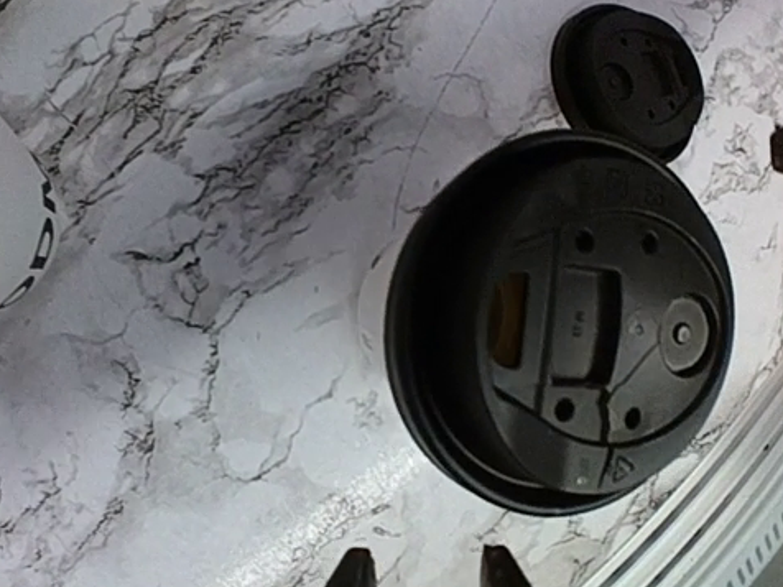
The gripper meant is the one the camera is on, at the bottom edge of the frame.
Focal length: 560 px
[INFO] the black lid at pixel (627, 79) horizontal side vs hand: right
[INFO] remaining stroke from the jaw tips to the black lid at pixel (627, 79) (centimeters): 19.8
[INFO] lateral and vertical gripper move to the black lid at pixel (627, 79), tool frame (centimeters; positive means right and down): 9.6, -7.4
